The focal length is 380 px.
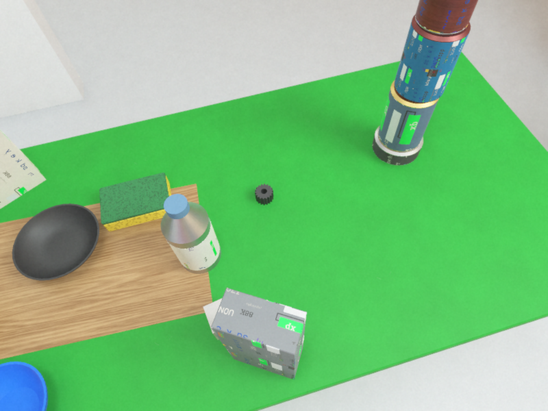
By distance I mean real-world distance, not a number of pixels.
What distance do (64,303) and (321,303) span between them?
39.1cm

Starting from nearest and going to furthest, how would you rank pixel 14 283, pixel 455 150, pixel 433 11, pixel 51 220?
pixel 433 11
pixel 14 283
pixel 51 220
pixel 455 150

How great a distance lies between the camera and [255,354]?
1.430ft

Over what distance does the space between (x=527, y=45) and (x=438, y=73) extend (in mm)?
1922

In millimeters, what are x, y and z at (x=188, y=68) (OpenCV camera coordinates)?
(-447, -710, 1990)

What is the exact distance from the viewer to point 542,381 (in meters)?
1.17

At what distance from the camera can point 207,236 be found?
53.1 centimetres

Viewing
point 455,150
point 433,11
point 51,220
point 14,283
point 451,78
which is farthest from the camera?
point 451,78

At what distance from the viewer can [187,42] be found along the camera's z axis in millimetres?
2107

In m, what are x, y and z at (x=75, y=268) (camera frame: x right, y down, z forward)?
(-0.301, 0.096, 0.580)

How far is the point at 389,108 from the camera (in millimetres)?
610

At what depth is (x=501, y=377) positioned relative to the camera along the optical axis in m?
1.18

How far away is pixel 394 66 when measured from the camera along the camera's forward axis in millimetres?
832

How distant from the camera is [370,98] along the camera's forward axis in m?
0.78

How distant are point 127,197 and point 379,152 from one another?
0.45m

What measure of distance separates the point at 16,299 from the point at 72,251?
0.343 ft

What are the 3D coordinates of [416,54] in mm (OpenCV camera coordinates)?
(190, -201, 511)

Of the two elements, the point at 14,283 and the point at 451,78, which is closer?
the point at 14,283

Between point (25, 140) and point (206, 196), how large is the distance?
154.0 centimetres

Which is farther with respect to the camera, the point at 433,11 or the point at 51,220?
the point at 51,220

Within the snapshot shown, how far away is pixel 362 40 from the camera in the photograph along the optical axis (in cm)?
205.2

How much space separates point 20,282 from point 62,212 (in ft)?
0.41
